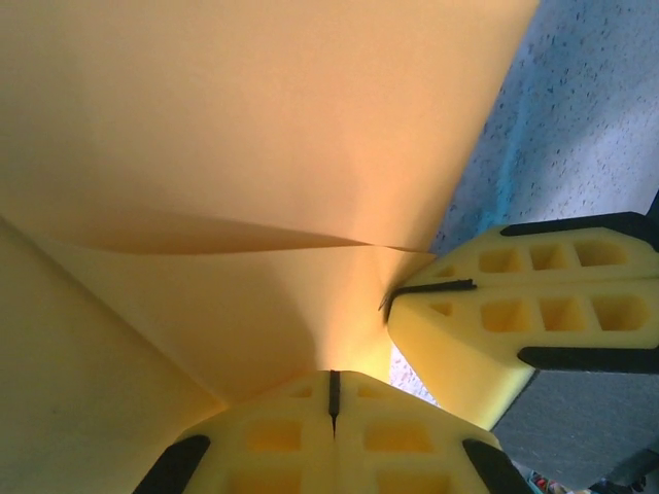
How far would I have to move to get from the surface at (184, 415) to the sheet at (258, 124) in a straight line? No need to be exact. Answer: Close to 5cm.
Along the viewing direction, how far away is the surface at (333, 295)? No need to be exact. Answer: Roughly 9cm.
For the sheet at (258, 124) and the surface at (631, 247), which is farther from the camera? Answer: The surface at (631, 247), it's more distant.
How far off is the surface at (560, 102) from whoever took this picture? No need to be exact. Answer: The surface at (560, 102) sits about 15cm away.
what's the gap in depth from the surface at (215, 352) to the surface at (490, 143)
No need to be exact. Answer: Roughly 5cm.
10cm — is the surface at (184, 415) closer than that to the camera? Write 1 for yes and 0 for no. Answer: 1
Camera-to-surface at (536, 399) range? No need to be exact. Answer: 9cm or so.
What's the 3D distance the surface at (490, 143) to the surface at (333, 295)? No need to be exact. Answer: 7cm
